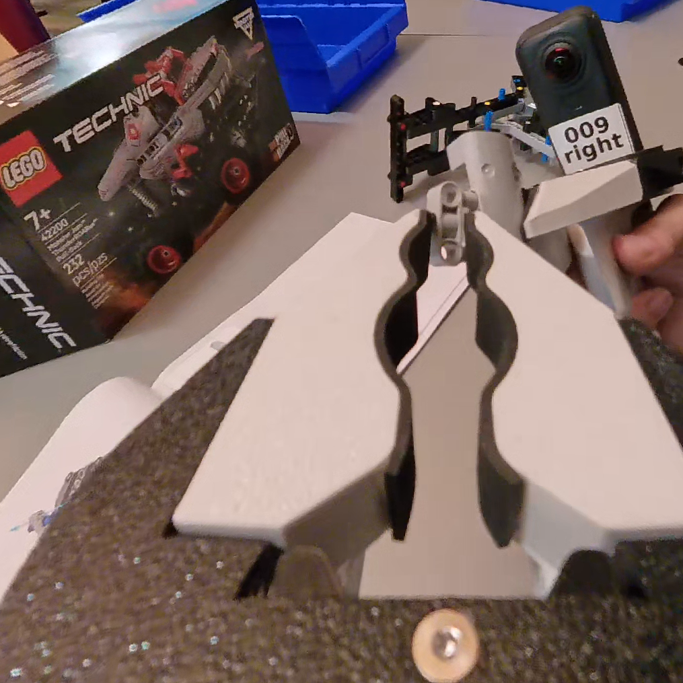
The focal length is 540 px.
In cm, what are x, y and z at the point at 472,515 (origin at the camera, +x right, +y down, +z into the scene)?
(6.1, 7.7, 25.0)

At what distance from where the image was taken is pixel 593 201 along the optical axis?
0.16 m

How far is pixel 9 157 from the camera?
310 mm

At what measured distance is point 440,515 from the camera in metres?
0.25

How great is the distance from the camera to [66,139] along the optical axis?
1.089ft

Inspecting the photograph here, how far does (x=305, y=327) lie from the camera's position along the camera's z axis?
98mm

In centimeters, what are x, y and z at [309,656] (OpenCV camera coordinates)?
(-0.2, 2.8, 5.5)

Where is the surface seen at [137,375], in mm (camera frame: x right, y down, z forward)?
(-118, 17, 364)

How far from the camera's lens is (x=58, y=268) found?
349 mm

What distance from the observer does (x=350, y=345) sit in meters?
0.09

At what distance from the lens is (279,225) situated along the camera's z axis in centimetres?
44.1

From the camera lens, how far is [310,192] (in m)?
0.46
